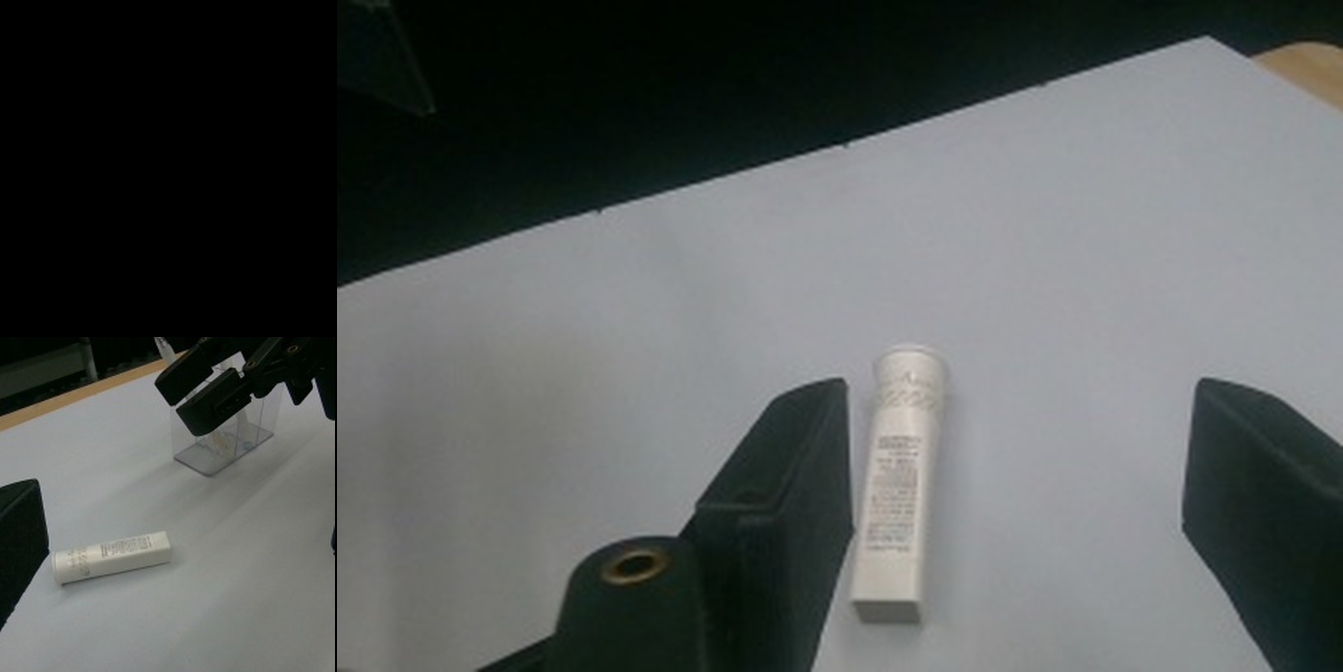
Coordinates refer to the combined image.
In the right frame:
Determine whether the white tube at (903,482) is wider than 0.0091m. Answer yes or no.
yes
